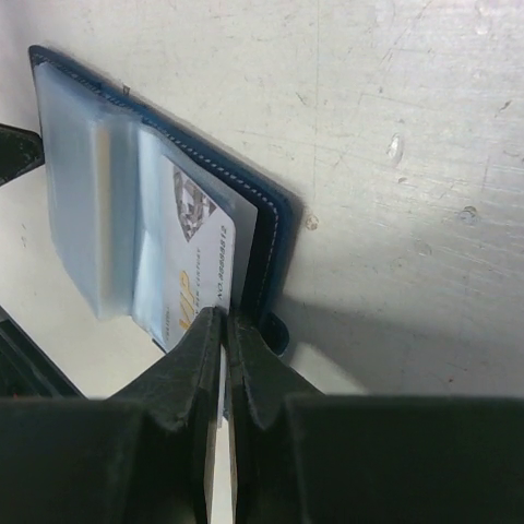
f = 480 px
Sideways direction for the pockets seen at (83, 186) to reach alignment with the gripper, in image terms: right.
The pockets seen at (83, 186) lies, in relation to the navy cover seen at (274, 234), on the left side of it in the image.
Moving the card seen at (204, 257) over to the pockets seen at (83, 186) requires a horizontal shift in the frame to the left.
